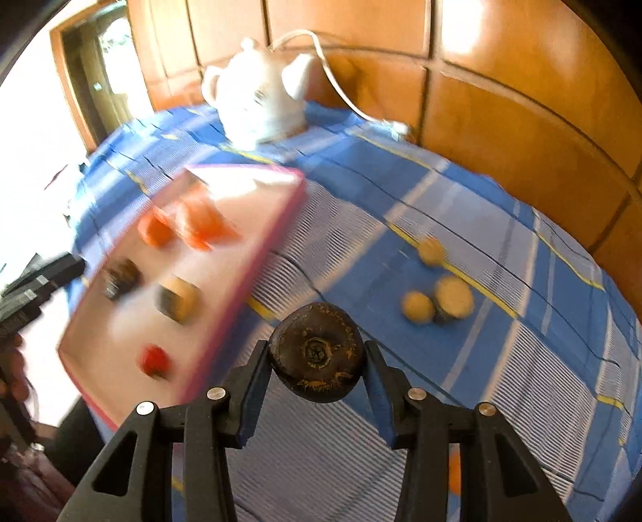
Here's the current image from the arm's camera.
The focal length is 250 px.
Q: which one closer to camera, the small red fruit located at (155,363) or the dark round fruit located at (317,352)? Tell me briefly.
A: Should be the dark round fruit.
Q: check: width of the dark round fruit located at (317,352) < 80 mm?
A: Yes.
